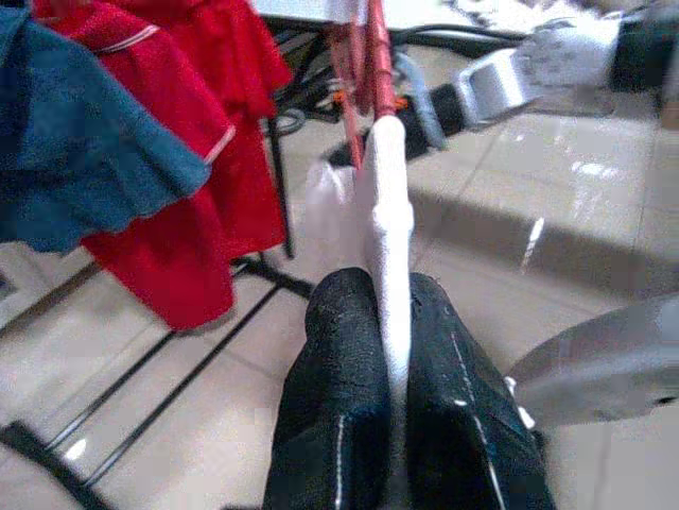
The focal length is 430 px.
Of the white cloth seen at (390, 211) and the spot at (499, 107), which sits deeper in the scene?
=> The spot at (499, 107).
Which is the more distant of the spot at (396, 146) and the spot at (498, 389)?
=> The spot at (396, 146).
So is the spot at (417, 488) further from the camera than 0.1 metres, would you say?
=> No.
Tell me the distance from the viewpoint to the spot at (348, 286). Use metres.
=> Roughly 0.073 metres.
Verify: the spot at (660, 387) has smaller depth from the camera than the spot at (66, 494).
=> Yes.
